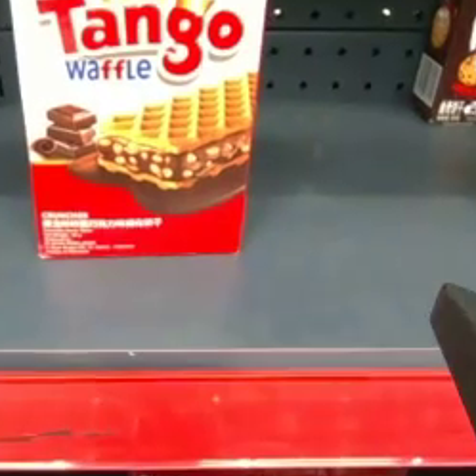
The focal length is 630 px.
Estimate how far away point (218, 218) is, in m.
0.30
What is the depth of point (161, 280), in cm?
29.2
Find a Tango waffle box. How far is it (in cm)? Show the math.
Location: (138, 111)
Endpoints: (23, 118), (255, 118)
Size in the image = 255 - 23 = 232 px
True size: about 9.7 cm
Depth = focal length * true size / size in the image = 630 * 9.7 / 232 = 26.3 cm
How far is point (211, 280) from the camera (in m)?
0.29
